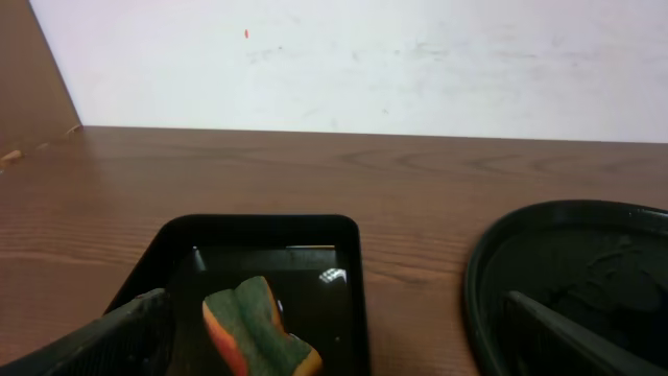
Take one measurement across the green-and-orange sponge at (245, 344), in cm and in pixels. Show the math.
Actual span ~ 4.5 cm
Endpoints: (225, 359), (280, 322)
Span in pixels = sqrt((280 - 225)**2 + (359 - 322)**2) = 66 px
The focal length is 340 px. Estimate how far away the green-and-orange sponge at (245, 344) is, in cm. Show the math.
Distance from the camera = focal length * actual span / span in pixels = 340 * 4.5 / 66 = 23.2 cm
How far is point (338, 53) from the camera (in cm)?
54.3
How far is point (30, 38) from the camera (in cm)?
55.0
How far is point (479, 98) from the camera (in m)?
0.564
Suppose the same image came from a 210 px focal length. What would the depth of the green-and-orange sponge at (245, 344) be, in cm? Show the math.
Distance from the camera = focal length * actual span / span in pixels = 210 * 4.5 / 66 = 14.3 cm
